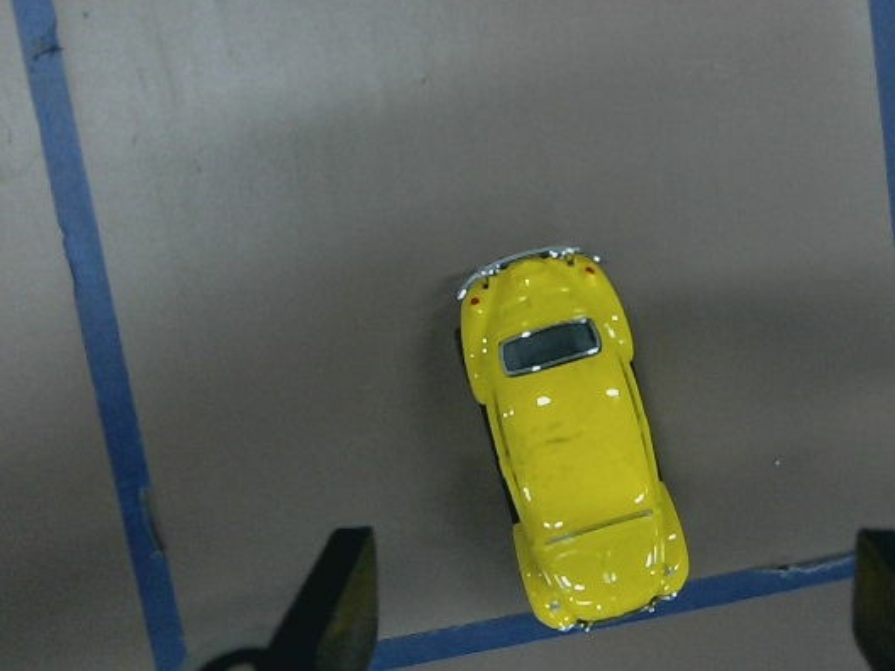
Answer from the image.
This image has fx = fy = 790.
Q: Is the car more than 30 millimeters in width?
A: yes
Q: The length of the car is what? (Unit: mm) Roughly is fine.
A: 100
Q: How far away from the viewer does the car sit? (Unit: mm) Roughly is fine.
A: 201
